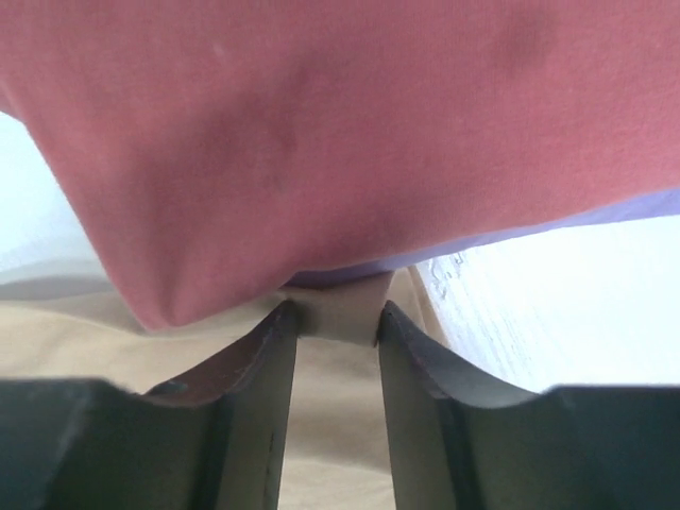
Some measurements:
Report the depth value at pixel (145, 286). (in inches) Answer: 4.8
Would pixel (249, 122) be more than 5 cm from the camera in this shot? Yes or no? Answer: yes
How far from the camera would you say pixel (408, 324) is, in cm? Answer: 11.8
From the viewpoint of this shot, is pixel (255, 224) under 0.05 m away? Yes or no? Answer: no
